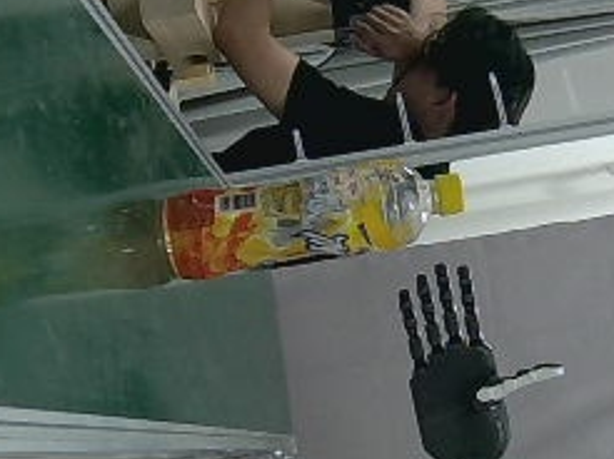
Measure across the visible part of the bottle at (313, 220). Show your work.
Real span ≈ 6.2 cm
Opposite edges: (307, 177), (320, 259)
Apparent span = sqrt((320 - 307)^2 + (259 - 177)^2) = 83 px
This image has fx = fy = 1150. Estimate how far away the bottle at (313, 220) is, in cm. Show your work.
Depth = focal length * real span / apparent span = 1150 * 6.2 / 83 = 85.9 cm
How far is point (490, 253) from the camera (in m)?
1.761
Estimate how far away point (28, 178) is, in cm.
52.8
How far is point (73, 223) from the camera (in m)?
0.596
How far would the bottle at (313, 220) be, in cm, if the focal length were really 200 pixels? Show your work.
Depth = focal length * real span / apparent span = 200 * 6.2 / 83 = 14.9 cm
